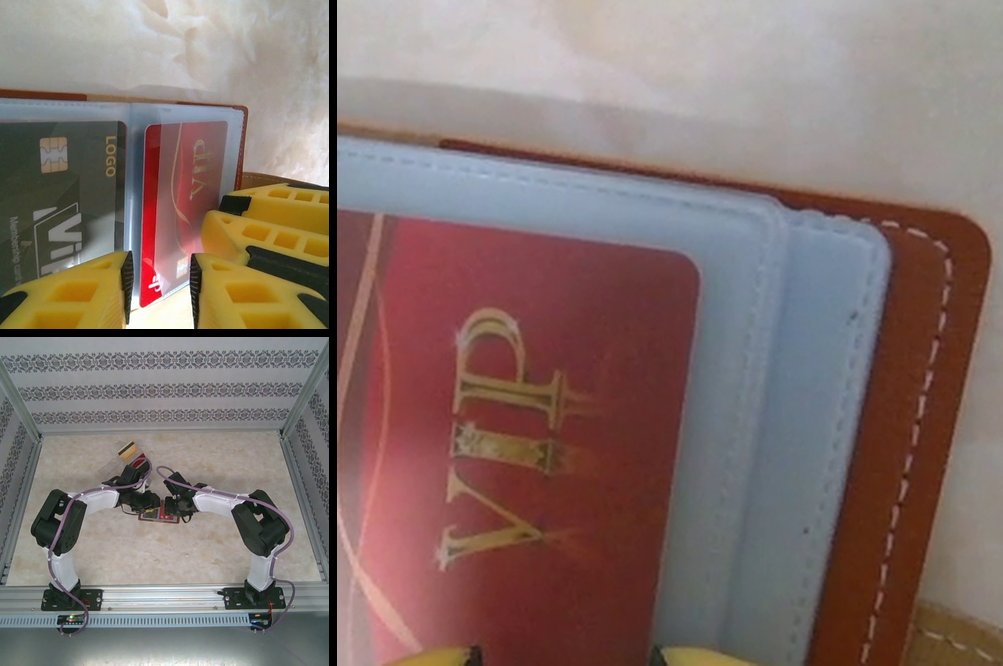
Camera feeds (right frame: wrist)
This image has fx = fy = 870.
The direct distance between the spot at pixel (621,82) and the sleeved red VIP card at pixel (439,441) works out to 1.7 inches.
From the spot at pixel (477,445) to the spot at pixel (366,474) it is 0.5 inches.
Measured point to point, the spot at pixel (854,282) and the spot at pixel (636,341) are 0.9 inches apart.
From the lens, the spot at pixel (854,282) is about 3.5 inches away.
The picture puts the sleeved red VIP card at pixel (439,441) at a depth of 3.6 inches.
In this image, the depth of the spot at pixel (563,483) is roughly 3.5 inches.
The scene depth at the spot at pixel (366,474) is 3.6 inches.
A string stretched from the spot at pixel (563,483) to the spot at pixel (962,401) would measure 1.7 inches.
